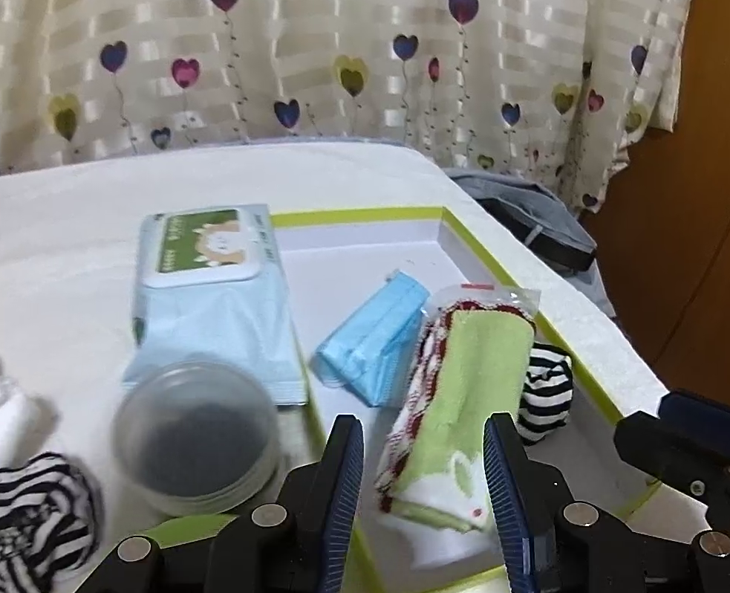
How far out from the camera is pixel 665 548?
0.199 feet

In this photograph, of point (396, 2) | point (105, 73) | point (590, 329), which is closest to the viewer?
point (590, 329)

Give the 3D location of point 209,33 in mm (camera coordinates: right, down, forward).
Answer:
(-253, -406, 602)

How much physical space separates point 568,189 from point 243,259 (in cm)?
96.7

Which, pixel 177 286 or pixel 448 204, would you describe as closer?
pixel 177 286

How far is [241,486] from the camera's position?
148 millimetres

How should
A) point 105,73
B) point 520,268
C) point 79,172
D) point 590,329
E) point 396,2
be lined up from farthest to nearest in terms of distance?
point 396,2
point 105,73
point 79,172
point 520,268
point 590,329

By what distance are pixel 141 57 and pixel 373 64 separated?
37.8cm

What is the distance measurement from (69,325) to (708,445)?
357 mm

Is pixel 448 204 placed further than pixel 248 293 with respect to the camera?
Yes

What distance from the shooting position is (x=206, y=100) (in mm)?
661

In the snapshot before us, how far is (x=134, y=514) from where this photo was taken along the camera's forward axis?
182 millimetres

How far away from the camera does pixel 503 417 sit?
0.365 feet

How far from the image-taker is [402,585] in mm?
169

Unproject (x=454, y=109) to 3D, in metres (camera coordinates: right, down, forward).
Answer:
(0.172, -0.375, 0.849)

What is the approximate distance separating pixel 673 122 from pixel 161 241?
3.342ft

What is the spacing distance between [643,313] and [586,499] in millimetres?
937

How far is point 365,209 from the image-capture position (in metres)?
0.365

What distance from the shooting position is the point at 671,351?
0.891 m

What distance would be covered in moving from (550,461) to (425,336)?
99 millimetres

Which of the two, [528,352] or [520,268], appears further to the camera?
[520,268]

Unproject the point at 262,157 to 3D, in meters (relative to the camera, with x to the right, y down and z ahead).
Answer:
(-0.122, -0.162, 0.511)

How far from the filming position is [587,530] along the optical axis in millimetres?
66
